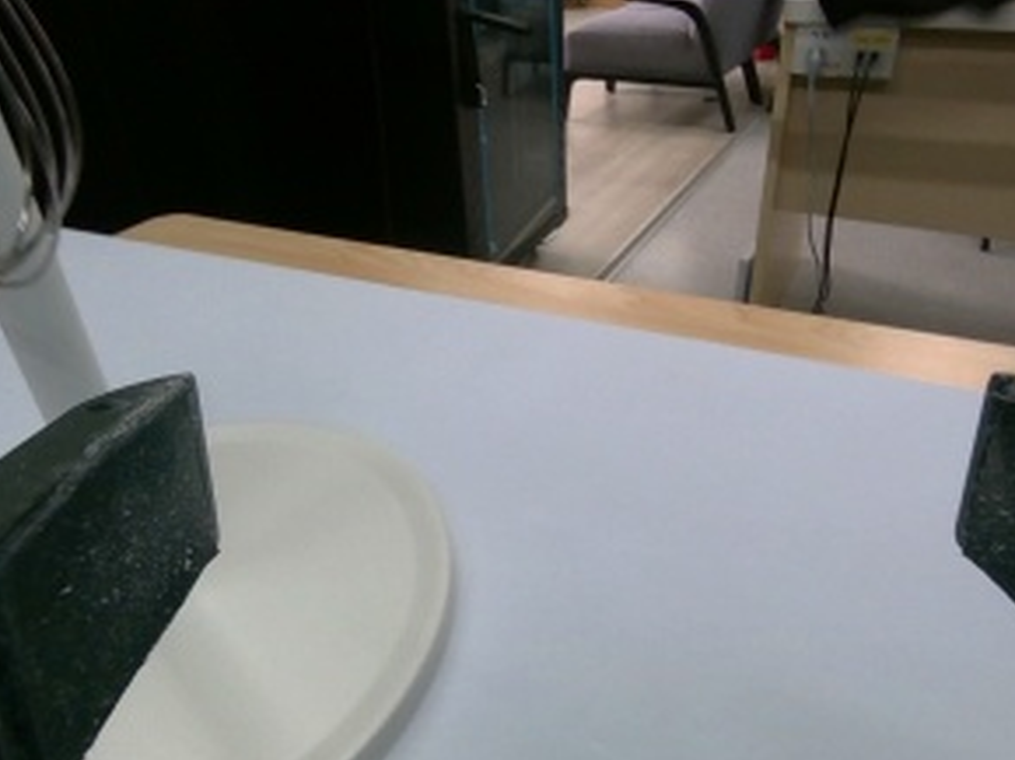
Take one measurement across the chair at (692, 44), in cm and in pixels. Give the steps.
True span ≈ 72.7 cm
Endpoints: (593, 14), (751, 62)
Apparent span = √((751 - 593)² + (62 - 14)²) = 165 px
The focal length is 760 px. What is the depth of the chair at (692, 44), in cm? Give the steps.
Depth = focal length × true span / apparent span = 760 × 72.7 / 165 = 334.9 cm
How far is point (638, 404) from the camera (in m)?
0.38
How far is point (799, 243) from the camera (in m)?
1.94
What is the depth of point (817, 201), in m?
1.50
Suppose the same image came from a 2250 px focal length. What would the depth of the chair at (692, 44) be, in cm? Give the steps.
Depth = focal length × true span / apparent span = 2250 × 72.7 / 165 = 991.4 cm
